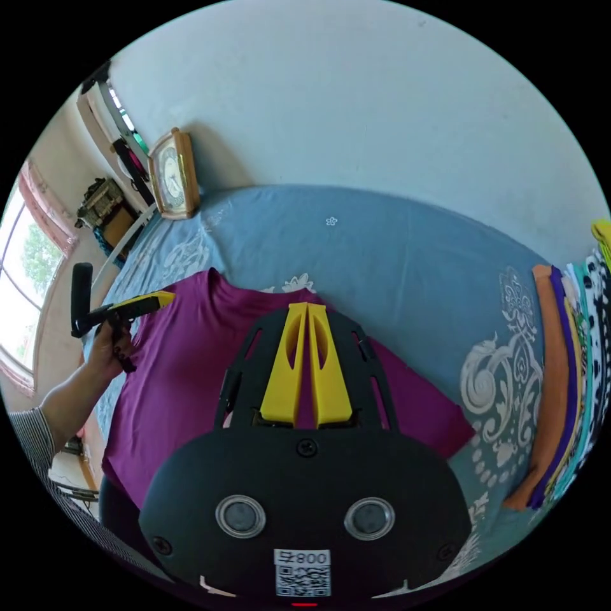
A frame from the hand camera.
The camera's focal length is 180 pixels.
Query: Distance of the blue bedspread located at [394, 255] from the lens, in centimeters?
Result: Close to 39.4 cm.
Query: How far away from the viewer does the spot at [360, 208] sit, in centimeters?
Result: The depth is 48.6 cm.
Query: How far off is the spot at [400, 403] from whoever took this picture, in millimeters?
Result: Estimated at 259 mm.
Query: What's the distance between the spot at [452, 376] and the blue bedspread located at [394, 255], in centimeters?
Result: I'd say 29.9 cm.
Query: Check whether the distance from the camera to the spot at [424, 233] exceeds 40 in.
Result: No.
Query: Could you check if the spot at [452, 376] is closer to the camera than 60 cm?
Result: Yes.
